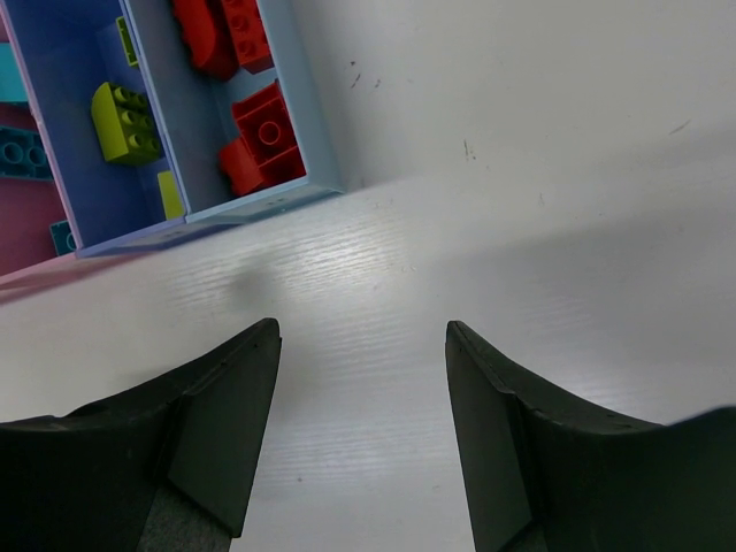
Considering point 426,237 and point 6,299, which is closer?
point 426,237

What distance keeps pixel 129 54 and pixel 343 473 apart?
319mm

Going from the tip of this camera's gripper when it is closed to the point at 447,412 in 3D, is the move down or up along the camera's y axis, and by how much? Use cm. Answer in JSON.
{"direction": "down", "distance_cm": 7.4}

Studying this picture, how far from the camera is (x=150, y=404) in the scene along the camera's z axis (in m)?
0.08

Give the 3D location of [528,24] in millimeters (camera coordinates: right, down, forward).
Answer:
(91, -151, 272)

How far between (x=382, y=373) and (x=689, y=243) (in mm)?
206

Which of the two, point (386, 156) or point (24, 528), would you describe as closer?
point (24, 528)

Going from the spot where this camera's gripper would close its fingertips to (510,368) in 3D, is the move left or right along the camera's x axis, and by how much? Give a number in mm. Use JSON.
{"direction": "right", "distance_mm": 35}

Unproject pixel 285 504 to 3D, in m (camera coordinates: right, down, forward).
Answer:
(-0.068, 0.171, 0.331)

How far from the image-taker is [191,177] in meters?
0.26

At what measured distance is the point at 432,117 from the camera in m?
0.29

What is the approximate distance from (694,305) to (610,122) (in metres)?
0.12

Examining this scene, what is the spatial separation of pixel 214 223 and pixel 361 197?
94 mm

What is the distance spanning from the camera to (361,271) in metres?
0.30

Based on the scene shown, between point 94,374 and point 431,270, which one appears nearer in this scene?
point 431,270

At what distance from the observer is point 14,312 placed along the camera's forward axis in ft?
1.18

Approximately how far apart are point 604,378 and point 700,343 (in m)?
0.06

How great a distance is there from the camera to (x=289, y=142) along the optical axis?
26.6cm

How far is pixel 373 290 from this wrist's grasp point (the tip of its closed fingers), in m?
0.15

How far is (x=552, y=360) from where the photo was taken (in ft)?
0.94

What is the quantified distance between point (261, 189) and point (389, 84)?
0.11 metres

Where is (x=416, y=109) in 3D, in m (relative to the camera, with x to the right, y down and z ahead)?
(0.025, -0.104, 0.288)

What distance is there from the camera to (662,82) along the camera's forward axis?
0.856 feet

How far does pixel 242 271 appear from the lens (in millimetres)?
320

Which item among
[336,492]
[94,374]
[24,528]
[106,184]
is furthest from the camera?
[94,374]

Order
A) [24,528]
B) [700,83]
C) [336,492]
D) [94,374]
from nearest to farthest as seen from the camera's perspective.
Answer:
[24,528]
[700,83]
[336,492]
[94,374]

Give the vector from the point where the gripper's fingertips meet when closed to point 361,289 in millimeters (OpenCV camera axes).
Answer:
(-5, -8, 156)
